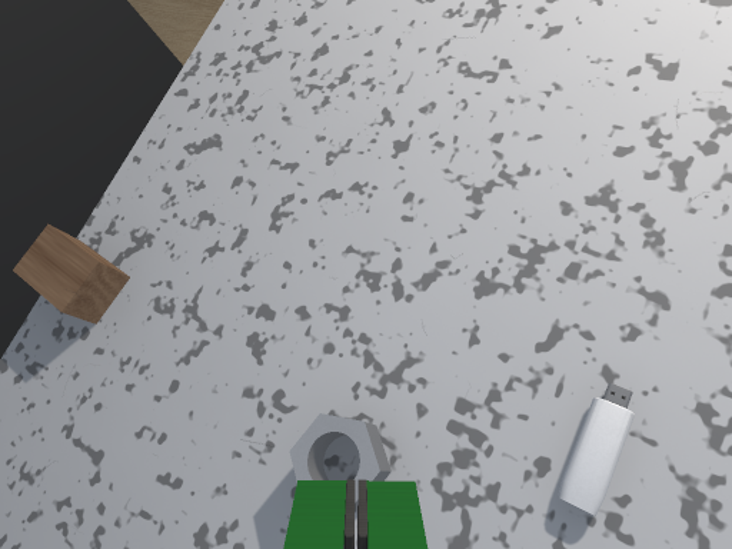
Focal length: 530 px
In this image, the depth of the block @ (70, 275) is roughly two hundred sixty-one millimetres.
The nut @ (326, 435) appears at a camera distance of two hundred five millimetres.
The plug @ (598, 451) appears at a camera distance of one hundred eighty-one millimetres.
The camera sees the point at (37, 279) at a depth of two hundred sixty-six millimetres.
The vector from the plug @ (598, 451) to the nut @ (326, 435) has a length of ninety-eight millimetres.
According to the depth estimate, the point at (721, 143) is two hundred thirteen millimetres from the camera.
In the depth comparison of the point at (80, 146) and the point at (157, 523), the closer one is the point at (157, 523).
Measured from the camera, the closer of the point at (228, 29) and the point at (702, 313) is the point at (702, 313).
